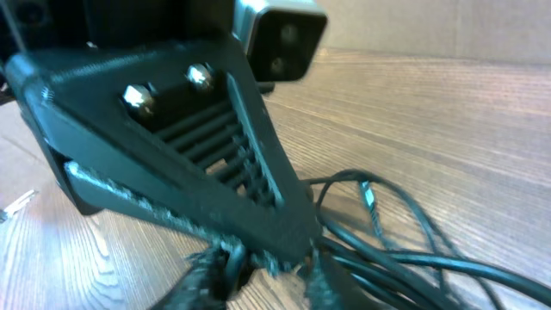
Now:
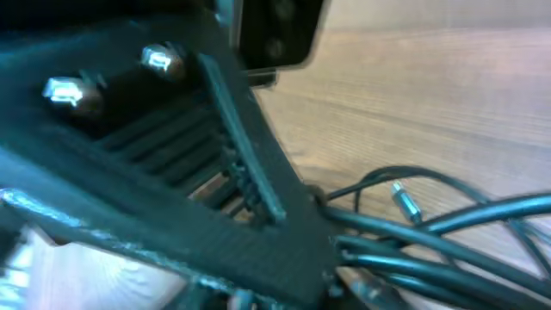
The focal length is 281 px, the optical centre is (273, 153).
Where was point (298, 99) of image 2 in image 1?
[300, 114]
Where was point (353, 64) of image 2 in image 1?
[359, 84]
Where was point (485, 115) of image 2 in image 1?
[497, 151]
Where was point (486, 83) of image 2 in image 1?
[497, 118]
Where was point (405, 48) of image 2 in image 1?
[412, 74]
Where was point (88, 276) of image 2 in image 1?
[55, 286]
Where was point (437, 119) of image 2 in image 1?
[447, 149]
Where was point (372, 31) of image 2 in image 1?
[379, 53]
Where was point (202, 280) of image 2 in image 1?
on the gripper
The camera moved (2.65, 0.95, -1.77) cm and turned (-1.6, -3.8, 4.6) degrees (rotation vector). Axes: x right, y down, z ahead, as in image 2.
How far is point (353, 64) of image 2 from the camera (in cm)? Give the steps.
Match in image 1: (359, 84)
Lens distortion: small
With the camera's turn undone = (359, 84) rotated by (1.6, 3.8, -4.6) degrees = (374, 66)
Shift in x = 374 - 353 = 21 px
Pixels from centre = 374 - 273 = 101 px
Depth = (focal length · move right - pixels from centre · move ahead) / shift = (281 · 2.65 - 101 · (-1.77)) / 21 = (744.65 - (-178.77)) / 21 = 923.42 / 21 = 44.0 cm
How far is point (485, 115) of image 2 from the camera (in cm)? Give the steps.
Match in image 1: (497, 151)
Lens distortion: small
With the camera's turn undone = (497, 151) rotated by (1.6, 3.8, -4.6) degrees = (528, 123)
Shift in x = 528 - 485 = 43 px
Pixels from centre = 528 - 273 = 255 px
Depth = (focal length · move right - pixels from centre · move ahead) / shift = (281 · 2.65 - 255 · (-1.77)) / 43 = (744.65 - (-451.35)) / 43 = 1196 / 43 = 27.8 cm
